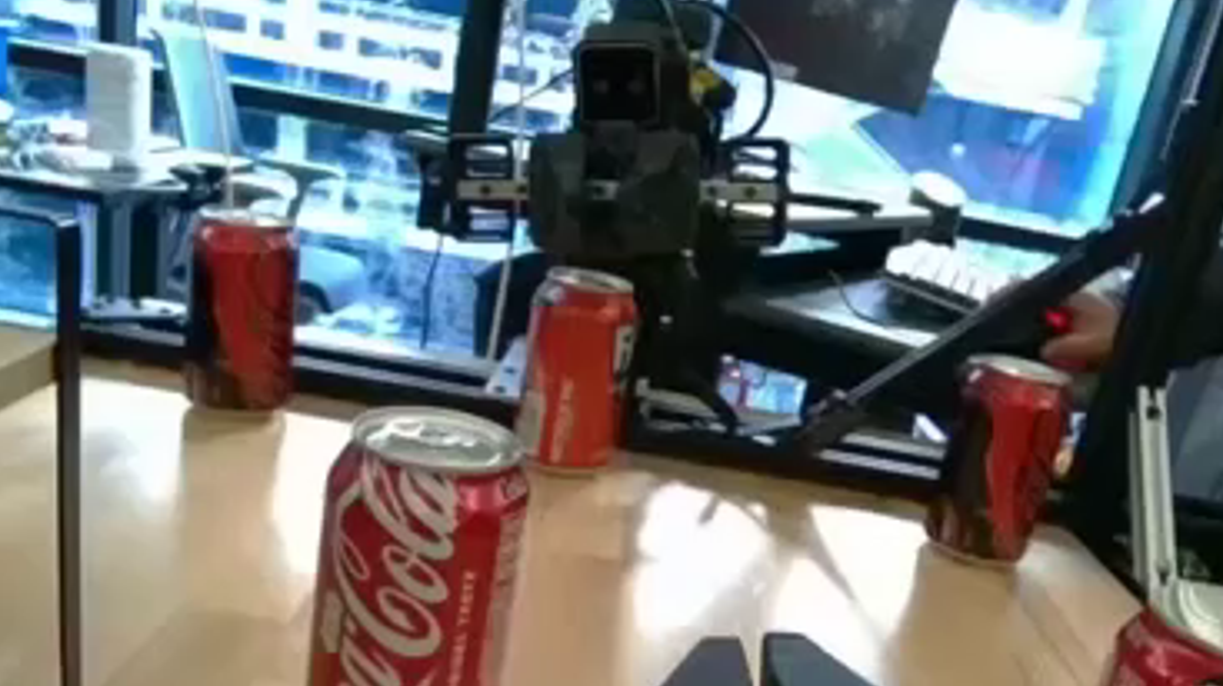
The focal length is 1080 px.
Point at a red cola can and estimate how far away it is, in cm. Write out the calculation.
Location: (244, 268)
Opposite edges: (236, 407), (246, 211)
Apparent size = sqrt((246 - 236)^2 + (407 - 211)^2) = 196 px
True size ≈ 12.0 cm
Depth = focal length * true size / apparent size = 1080 * 12.0 / 196 = 66.1 cm
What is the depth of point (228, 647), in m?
0.436
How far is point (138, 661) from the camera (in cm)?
41.4
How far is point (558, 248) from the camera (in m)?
0.570
